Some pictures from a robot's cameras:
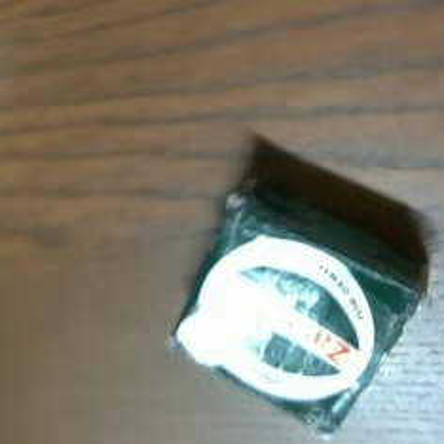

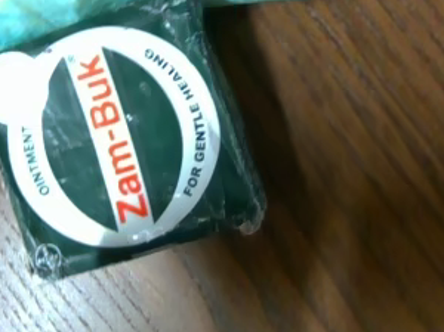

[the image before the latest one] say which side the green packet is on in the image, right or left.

right

